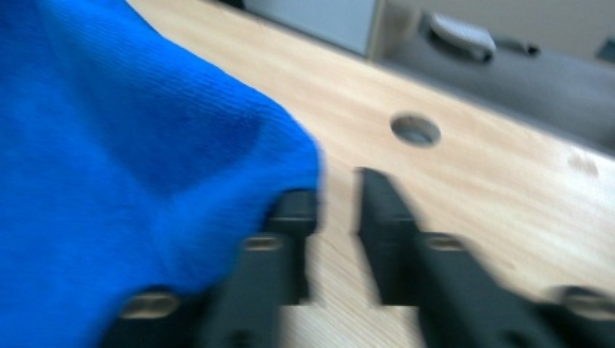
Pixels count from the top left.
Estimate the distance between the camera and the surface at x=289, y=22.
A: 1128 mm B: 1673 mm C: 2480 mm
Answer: B: 1673 mm
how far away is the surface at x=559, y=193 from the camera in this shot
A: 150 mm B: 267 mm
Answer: B: 267 mm
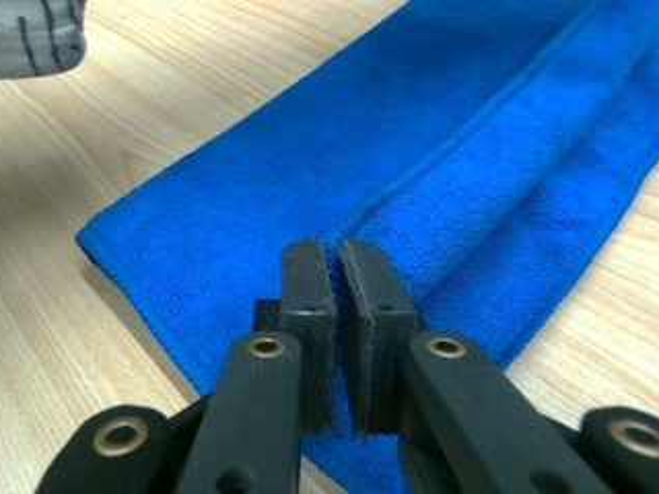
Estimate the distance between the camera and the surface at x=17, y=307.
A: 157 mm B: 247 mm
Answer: A: 157 mm
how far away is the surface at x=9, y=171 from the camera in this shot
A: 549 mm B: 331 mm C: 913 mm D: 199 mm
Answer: D: 199 mm
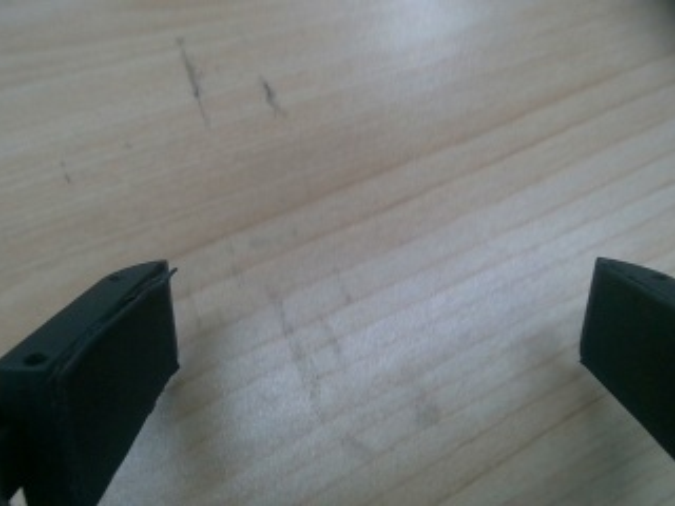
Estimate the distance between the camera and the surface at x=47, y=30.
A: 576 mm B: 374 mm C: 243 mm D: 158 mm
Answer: D: 158 mm
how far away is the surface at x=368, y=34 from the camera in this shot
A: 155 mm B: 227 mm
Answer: A: 155 mm
